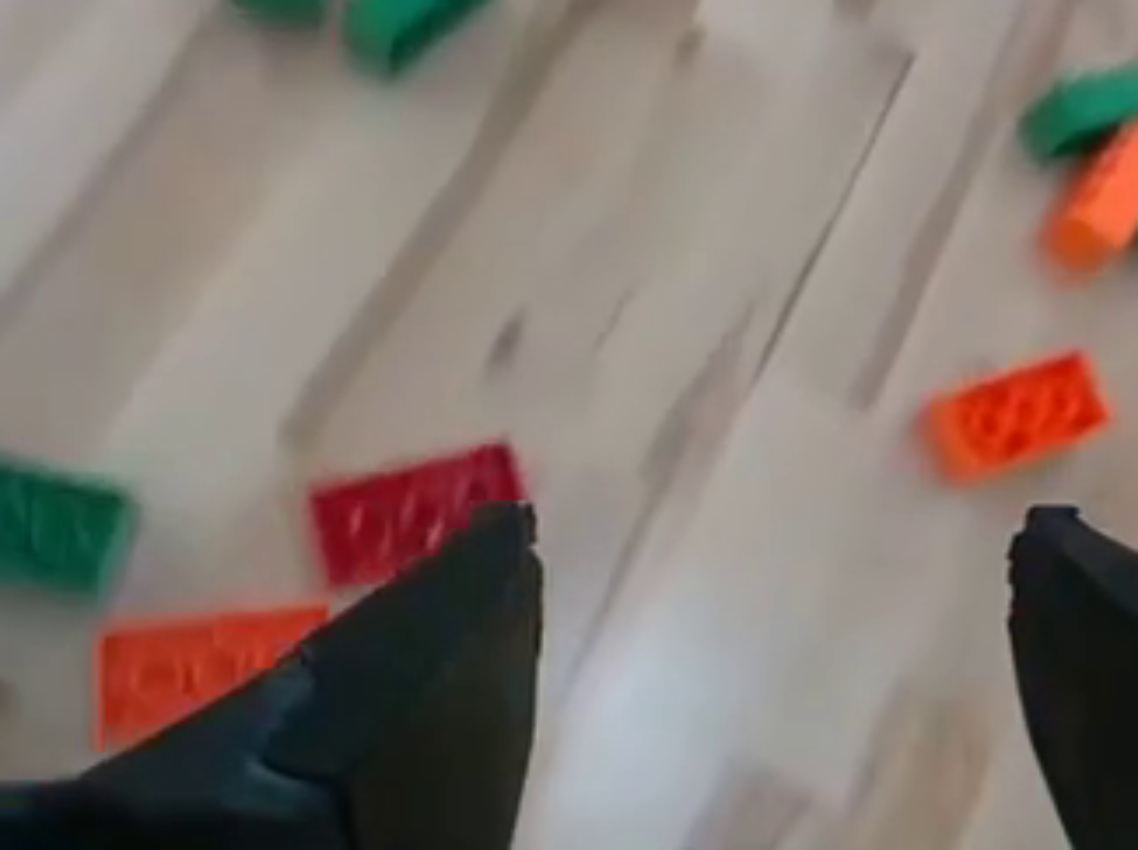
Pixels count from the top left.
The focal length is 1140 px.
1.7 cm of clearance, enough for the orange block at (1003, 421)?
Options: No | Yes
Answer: No
